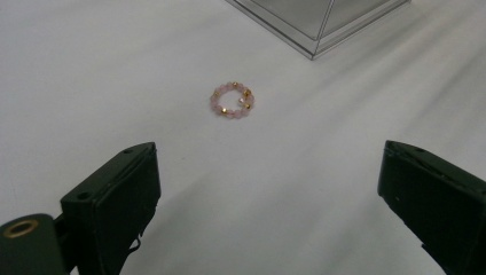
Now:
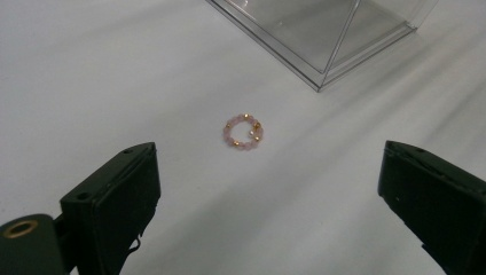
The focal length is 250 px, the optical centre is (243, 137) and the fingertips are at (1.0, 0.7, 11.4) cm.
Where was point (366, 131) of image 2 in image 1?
[362, 99]
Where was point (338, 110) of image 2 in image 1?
[333, 78]
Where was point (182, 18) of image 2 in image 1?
out of view
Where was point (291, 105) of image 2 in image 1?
[283, 73]
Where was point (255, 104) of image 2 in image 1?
[244, 73]
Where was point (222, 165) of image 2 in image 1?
[210, 134]
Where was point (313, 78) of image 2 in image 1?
[306, 46]
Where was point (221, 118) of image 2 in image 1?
[208, 85]
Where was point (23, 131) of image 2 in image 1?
out of view
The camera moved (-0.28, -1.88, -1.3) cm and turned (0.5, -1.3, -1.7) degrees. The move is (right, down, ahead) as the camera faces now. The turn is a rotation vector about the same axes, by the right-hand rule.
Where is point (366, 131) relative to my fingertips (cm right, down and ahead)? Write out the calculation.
Match in image 1: (362, 99)
Lens distortion: small
With the camera's turn undone = (362, 99) rotated by (-0.5, 1.3, 1.7) degrees = (370, 104)
Shift in y = 104 - 131 = -27 px
Pixels from centre = 104 - 137 = -33 px
Depth = (focal length * move down - pixels from centre * move ahead) / shift = (250 * (-1.88) - (-33) * (-1.3)) / (-27) = (-470 - 42.9) / (-27) = -512.9 / (-27) = 19.0 cm
Right of the camera = (x - centre x) * depth / focal length = (366 - 243) * 19.0 / 250 = 9.3 cm
Down from the camera = (y - centre y) * depth / focal length = (131 - 137) * 19.0 / 250 = -0.5 cm
From the fingertips = (right, down, depth) - fingertips = (9.3, -0.5, 19.0) - (1.0, 0.7, 11.4) = (8.3, -1.2, 7.6) cm
Between the fingers? no
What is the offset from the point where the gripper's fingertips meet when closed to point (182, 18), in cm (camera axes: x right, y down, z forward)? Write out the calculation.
Match in image 1: out of view, so can't triangulate
Estimated depth: about 24.0 cm
Right of the camera = (x - centre x) * depth / focal length = (182 - 243) * 24.0 / 250 = -5.9 cm
Down from the camera = (y - centre y) * depth / focal length = (18 - 137) * 24.0 / 250 = -11.4 cm
From the fingertips = (right, down, depth) - fingertips = (-5.9, -11.4, 24.0) - (1.0, 0.7, 11.4) = (-6.9, -12.1, 12.6) cm
Between the fingers? no
